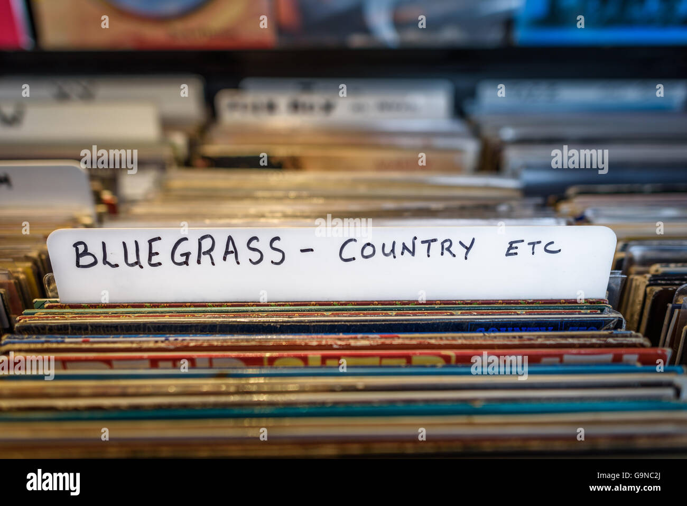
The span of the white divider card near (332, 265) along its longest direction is 31.0 centimetres.
